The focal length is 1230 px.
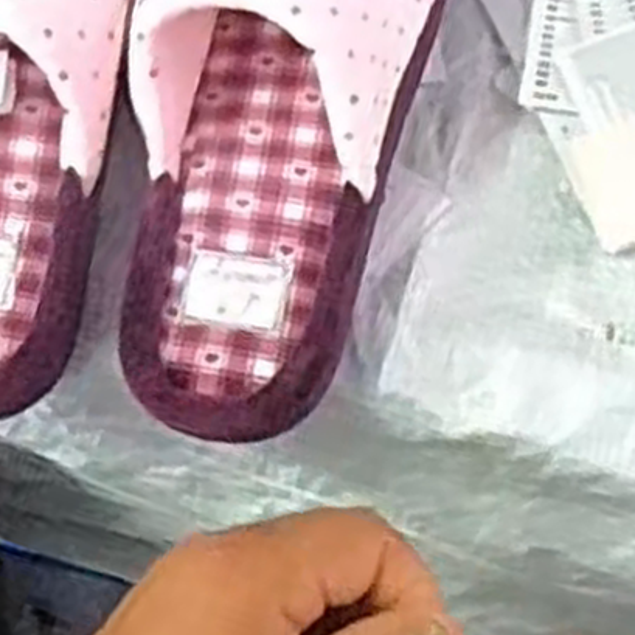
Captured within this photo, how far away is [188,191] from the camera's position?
41.2 cm

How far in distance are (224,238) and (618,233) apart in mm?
137

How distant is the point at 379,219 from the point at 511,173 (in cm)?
5.2

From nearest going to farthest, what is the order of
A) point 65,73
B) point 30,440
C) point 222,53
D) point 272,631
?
point 272,631 → point 65,73 → point 222,53 → point 30,440

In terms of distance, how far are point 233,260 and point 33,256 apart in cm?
6.8

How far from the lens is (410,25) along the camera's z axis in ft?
1.352

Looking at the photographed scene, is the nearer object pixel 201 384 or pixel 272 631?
pixel 272 631

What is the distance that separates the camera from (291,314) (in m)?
0.400

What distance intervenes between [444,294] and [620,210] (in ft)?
0.225

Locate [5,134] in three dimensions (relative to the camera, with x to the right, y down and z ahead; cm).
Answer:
(-10.8, -6.3, 42.1)

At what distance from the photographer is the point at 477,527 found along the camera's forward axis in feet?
1.517

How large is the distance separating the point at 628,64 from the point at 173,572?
24.1cm

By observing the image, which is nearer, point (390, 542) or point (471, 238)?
point (390, 542)

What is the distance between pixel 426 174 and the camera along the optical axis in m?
0.440

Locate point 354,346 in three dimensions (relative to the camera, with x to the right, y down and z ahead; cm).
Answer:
(1.3, 1.0, 41.6)

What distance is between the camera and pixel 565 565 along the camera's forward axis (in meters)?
0.459

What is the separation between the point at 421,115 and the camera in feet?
1.476

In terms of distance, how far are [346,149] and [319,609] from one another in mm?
144

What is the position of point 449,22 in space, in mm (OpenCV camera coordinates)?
(51, -114, 467)

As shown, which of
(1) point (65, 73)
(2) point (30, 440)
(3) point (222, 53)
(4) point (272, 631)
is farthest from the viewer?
(2) point (30, 440)

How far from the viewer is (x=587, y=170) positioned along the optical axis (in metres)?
0.434

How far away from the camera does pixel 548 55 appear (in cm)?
45.1
